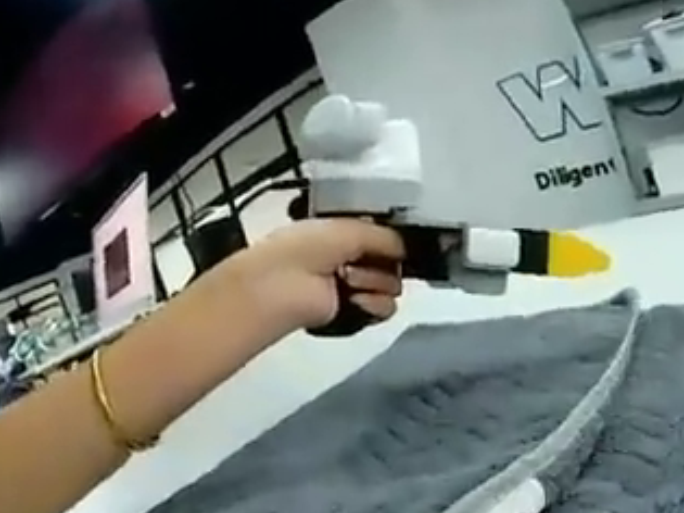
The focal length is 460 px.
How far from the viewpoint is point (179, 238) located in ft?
18.634

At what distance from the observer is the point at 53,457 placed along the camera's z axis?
19.9cm

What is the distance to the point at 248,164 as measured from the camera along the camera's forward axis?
4747 millimetres

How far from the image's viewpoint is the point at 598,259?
0.245 meters

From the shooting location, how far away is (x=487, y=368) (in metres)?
0.269

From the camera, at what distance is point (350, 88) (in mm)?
3047

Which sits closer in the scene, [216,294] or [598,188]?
[216,294]

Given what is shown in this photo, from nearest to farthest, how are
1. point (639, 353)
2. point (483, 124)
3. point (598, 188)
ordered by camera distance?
point (639, 353), point (598, 188), point (483, 124)

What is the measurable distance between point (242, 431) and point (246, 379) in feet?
0.665

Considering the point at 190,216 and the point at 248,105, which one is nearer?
the point at 248,105

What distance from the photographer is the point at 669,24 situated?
4.819 ft

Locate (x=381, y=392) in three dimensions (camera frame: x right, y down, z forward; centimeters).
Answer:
(2.6, 9.1, 29.7)

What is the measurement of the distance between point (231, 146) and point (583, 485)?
5.072 metres

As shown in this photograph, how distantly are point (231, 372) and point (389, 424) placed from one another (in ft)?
0.301

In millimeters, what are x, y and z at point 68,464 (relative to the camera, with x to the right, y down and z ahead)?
(-154, 104, 201)

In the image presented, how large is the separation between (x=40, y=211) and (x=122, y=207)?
0.215 meters

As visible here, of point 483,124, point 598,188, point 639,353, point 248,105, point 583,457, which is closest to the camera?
point 583,457

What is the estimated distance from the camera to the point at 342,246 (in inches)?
10.23

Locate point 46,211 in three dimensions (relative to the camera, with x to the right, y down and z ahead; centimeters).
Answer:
(-63.7, -13.0, 85.1)

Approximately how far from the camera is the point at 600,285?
434mm

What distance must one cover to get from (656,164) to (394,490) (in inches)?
90.87

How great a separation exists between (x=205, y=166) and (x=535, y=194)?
3805 millimetres

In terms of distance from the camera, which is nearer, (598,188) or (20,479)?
(20,479)
